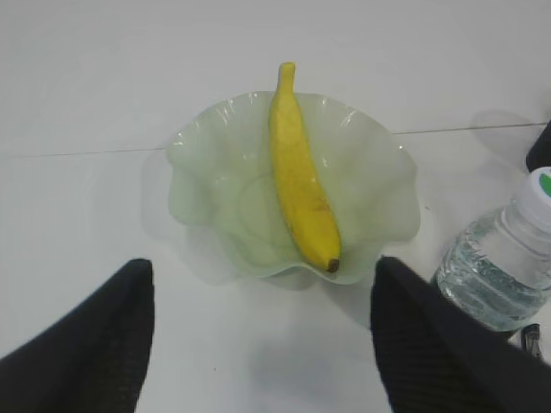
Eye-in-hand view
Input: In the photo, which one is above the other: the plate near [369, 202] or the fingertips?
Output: The plate near [369, 202]
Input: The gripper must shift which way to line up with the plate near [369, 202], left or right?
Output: Right
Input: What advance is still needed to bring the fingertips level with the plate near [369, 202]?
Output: 290 millimeters
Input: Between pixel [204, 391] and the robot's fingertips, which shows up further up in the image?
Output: The robot's fingertips
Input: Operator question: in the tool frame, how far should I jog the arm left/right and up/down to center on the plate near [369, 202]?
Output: Right by 101 millimeters and down by 112 millimeters
